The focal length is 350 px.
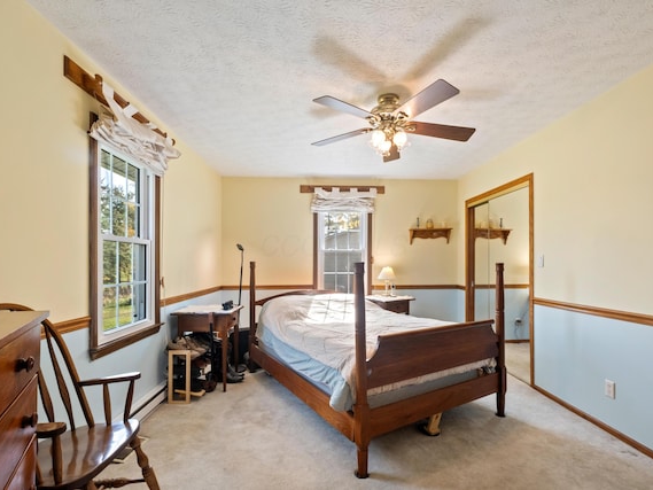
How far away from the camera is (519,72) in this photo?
218cm

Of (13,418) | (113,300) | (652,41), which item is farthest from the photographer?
(113,300)

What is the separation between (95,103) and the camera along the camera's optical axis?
7.21 ft

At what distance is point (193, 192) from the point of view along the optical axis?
378 centimetres

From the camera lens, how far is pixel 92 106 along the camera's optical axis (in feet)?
7.12

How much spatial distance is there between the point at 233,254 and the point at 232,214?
1.80 feet

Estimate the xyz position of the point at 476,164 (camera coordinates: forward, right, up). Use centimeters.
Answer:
(424, 185, 99)

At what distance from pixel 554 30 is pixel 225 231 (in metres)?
4.06

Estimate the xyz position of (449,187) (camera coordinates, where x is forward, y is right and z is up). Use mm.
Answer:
(4967, 1770, 827)

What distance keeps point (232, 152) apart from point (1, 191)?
237 centimetres

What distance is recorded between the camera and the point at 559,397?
2.90m

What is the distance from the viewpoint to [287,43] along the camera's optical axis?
6.27ft

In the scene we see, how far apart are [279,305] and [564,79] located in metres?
2.94

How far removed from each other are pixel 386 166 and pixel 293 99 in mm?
2054

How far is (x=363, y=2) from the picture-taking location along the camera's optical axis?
5.29ft

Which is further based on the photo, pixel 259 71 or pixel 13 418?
pixel 259 71

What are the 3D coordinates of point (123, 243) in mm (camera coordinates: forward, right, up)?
(2631, -1518, 9)

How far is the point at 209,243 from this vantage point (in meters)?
4.28

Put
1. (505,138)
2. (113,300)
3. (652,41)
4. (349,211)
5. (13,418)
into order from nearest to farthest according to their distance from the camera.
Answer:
(13,418) → (652,41) → (113,300) → (505,138) → (349,211)

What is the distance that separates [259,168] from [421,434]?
3372 millimetres

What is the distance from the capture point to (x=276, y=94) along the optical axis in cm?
249

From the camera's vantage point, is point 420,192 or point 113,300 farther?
point 420,192

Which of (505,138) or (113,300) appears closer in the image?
(113,300)
